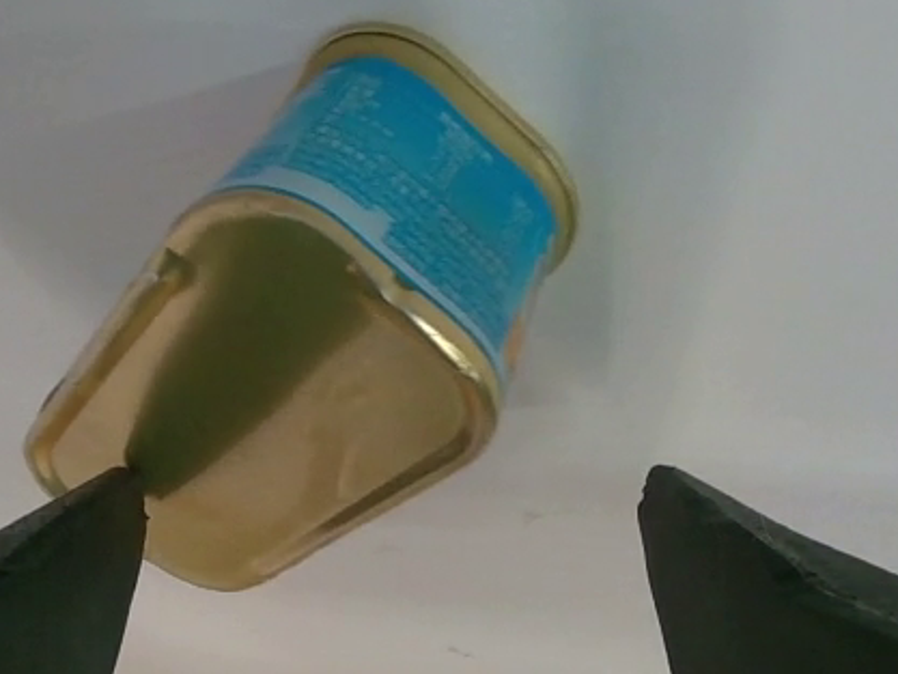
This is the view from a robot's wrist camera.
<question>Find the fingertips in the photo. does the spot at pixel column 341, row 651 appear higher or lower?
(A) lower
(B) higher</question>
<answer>A</answer>
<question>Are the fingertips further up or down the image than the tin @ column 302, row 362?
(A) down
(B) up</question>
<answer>A</answer>
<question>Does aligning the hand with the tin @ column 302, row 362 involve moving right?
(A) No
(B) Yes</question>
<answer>A</answer>
